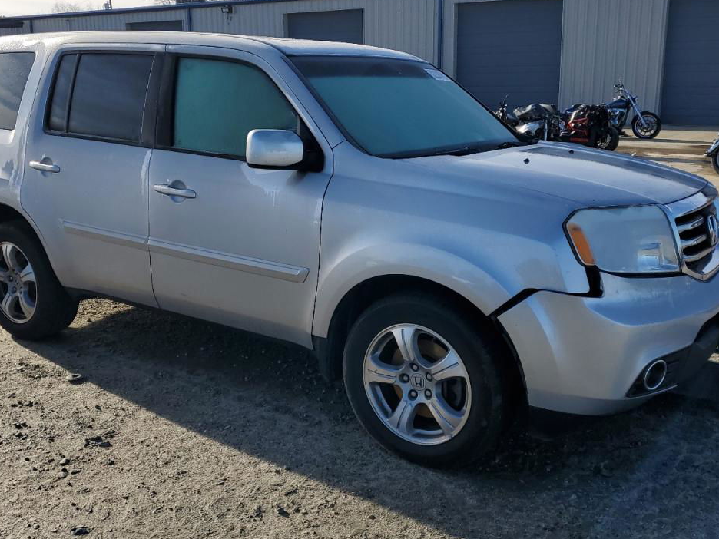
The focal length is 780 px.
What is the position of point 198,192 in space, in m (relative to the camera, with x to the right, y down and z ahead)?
(-0.79, -0.38, 3.82)

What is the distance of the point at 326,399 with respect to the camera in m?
4.15

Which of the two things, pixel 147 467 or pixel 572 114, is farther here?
pixel 572 114

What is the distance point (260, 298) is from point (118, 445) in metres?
0.94

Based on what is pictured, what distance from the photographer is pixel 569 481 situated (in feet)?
10.9

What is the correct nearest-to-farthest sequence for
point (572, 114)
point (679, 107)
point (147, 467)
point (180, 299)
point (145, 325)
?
point (147, 467), point (180, 299), point (145, 325), point (572, 114), point (679, 107)

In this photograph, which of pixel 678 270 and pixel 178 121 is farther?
pixel 178 121

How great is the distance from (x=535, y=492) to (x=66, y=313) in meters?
3.09

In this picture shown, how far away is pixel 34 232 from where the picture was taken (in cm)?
468

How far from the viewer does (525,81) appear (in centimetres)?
2345

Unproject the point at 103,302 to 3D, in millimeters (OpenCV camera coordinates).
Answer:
(-1918, 243, 5854)

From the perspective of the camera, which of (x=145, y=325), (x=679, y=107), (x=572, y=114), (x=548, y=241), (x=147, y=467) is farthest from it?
(x=679, y=107)

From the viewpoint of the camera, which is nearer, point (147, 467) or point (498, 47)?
point (147, 467)

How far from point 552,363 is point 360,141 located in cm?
133

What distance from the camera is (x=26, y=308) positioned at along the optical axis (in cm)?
486

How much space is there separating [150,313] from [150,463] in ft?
7.39

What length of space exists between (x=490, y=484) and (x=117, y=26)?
3309 centimetres

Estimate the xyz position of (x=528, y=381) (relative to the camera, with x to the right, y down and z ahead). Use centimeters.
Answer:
(66, 44, 303)

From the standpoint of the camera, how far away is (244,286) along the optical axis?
12.4ft

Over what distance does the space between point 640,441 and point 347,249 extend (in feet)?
5.45

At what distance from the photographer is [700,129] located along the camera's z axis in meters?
20.8

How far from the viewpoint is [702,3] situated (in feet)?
67.4

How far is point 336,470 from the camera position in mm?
3418
